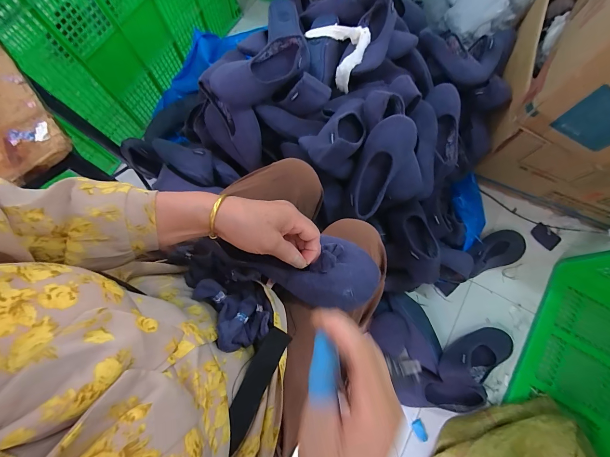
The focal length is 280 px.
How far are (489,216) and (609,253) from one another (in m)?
0.288

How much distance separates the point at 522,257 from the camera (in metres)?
0.882

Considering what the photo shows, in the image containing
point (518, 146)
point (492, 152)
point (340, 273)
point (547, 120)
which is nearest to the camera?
point (340, 273)

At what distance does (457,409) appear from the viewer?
737mm

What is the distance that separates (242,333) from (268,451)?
132mm

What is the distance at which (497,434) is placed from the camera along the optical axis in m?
0.687

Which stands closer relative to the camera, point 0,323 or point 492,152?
point 0,323

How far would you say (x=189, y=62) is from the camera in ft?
3.278

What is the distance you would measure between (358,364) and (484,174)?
0.981 metres

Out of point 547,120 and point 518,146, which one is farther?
point 518,146

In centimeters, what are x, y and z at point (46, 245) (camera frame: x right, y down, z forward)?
(-24.4, 1.6, 26.2)

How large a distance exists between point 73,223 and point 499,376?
3.389ft

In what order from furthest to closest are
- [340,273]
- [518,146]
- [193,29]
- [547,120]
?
1. [193,29]
2. [518,146]
3. [547,120]
4. [340,273]

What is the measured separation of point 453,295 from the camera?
2.799 ft

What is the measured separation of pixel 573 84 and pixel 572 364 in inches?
29.46

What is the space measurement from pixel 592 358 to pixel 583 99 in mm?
724

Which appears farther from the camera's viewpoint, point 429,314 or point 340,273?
point 429,314

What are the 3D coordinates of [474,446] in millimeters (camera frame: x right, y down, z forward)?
(417, 536, 681)

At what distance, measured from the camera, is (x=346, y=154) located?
0.589 m

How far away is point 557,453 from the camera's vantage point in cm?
64.3

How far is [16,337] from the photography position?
0.163 m

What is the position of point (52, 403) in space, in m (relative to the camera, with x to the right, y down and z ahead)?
(-0.138, 0.096, 0.151)

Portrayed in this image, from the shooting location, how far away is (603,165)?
24.68 inches
